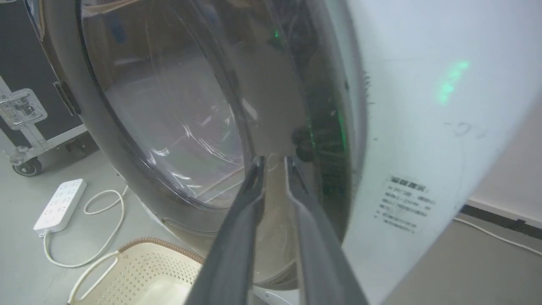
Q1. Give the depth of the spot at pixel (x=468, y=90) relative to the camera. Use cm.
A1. ~9.3 centimetres

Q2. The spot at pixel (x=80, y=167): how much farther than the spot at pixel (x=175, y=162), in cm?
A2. ~59.9 centimetres

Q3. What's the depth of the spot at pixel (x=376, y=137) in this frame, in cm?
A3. ~13.0 centimetres

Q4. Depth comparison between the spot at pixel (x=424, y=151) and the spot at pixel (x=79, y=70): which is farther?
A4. The spot at pixel (x=79, y=70)

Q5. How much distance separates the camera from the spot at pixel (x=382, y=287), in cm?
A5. ~20.5 centimetres

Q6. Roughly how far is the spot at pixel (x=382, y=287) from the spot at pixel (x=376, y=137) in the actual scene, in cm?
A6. ~17.4 centimetres

